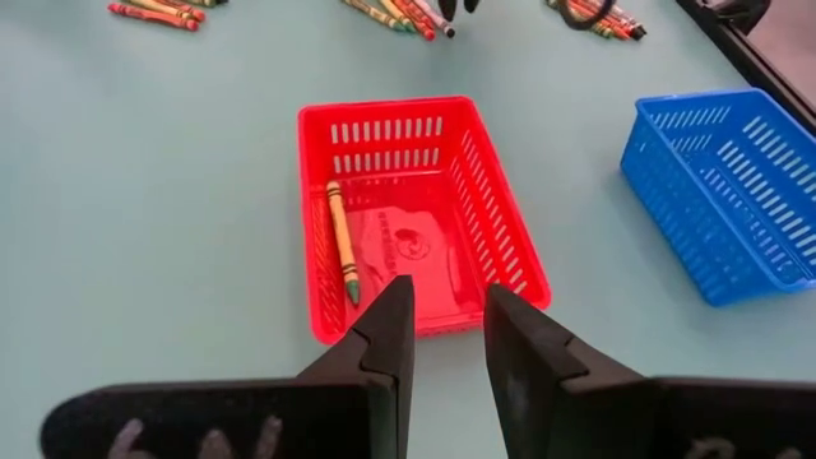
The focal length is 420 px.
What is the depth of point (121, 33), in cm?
37.1
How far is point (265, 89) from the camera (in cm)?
34.8
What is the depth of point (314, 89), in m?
0.354
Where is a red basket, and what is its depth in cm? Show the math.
Pixel: (502, 242)
Endpoints: (303, 226), (518, 208)
Size in the image = √((518 − 303)² + (226 − 208)²) = 216 px
True size ≈ 11.3 cm
Distance from the camera = focal length × true size / size in the image = 420 × 11.3 / 216 = 22.0 cm
